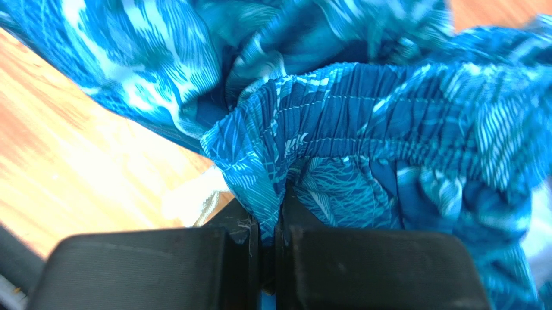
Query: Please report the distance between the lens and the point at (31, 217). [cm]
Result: ~16.3 centimeters.
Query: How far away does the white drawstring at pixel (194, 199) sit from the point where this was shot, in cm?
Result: ~17.2 centimeters.
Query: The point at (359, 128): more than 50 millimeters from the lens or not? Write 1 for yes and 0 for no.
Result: 1
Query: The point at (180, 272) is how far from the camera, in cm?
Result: ~3.1 centimeters.
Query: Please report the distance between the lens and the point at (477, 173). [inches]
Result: ~4.3 inches.
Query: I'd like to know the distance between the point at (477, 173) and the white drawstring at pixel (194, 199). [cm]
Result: ~14.5 centimeters.
